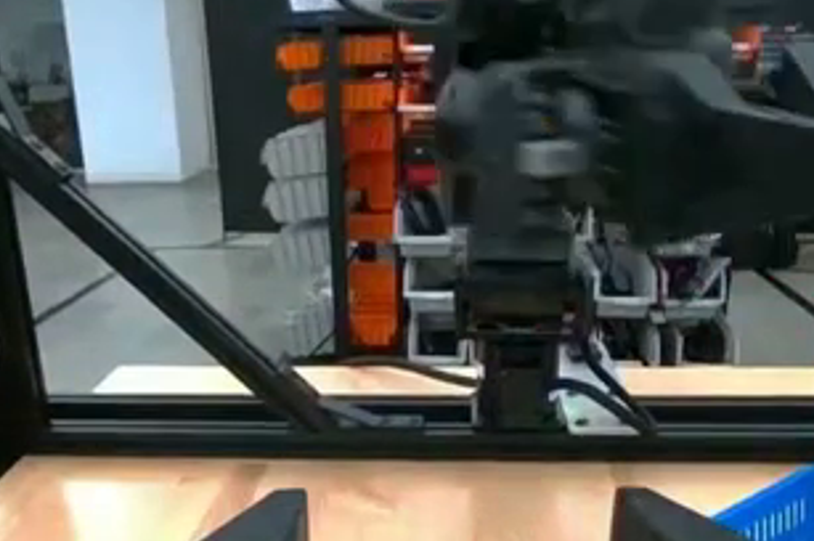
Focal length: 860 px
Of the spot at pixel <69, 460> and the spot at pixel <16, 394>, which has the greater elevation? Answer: the spot at pixel <16, 394>
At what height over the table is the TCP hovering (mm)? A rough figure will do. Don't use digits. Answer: two hundred twelve millimetres
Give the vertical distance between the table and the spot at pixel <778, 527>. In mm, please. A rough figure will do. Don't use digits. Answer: thirty-six millimetres
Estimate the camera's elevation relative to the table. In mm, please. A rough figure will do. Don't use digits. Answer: two hundred sixty-nine millimetres
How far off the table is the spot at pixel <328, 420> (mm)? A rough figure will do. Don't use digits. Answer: twenty-two millimetres
